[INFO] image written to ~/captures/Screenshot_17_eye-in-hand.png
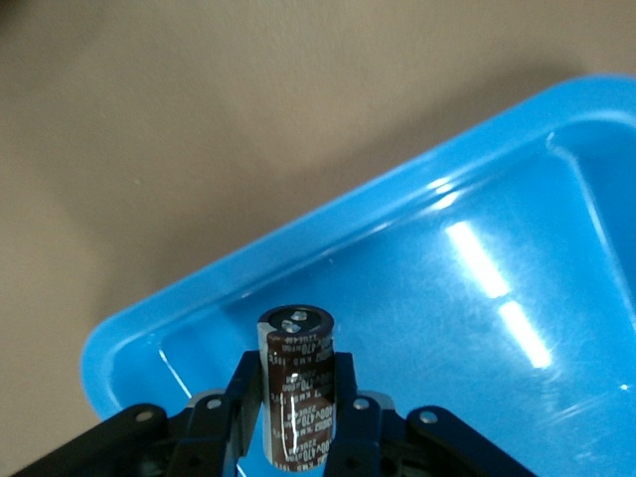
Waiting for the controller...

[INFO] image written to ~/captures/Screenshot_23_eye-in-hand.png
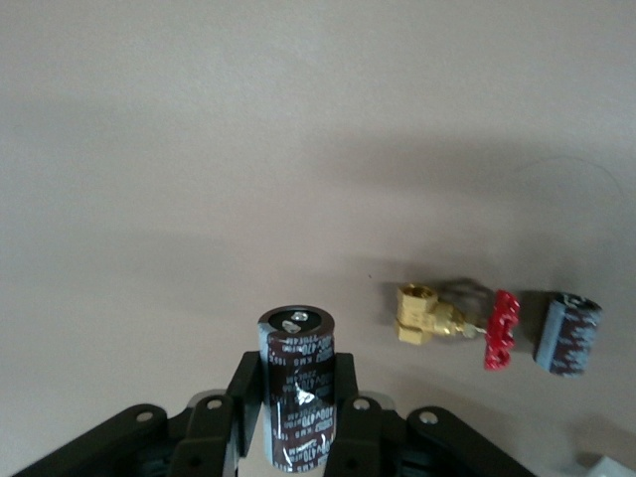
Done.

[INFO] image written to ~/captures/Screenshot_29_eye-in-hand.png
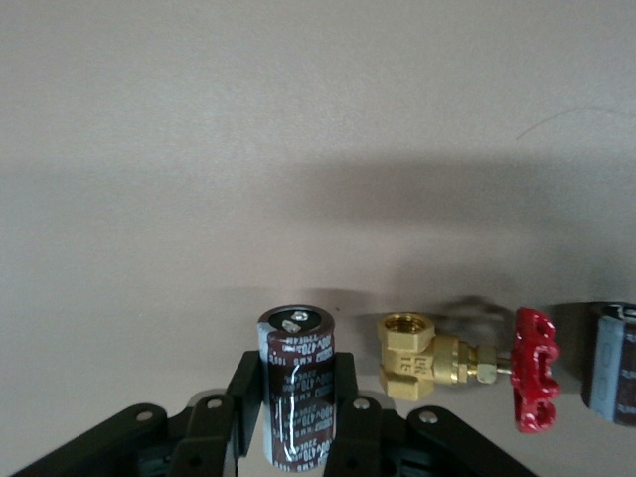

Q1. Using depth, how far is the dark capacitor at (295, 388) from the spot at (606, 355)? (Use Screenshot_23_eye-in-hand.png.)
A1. approximately 0.239 meters

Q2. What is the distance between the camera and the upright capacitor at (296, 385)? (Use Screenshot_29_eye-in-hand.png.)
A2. approximately 0.142 meters

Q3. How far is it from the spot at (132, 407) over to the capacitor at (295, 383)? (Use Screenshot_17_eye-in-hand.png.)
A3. approximately 0.054 meters

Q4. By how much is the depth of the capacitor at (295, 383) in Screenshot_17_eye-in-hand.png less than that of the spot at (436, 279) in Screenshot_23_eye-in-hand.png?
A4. 0.128 meters

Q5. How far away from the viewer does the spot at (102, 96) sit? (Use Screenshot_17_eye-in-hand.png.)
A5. approximately 0.169 meters

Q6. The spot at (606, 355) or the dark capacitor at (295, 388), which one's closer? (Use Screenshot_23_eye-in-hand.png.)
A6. the dark capacitor at (295, 388)

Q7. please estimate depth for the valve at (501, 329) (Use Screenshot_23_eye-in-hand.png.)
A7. approximately 0.224 meters

